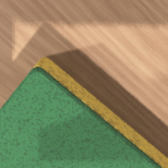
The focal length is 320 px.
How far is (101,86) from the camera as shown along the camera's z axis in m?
0.171

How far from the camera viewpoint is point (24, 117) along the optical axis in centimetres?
13.8

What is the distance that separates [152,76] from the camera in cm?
17.0

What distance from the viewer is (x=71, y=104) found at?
0.136m

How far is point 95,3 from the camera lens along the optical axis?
16.2 centimetres

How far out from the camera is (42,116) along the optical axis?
13.7 cm

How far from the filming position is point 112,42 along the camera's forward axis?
0.545ft
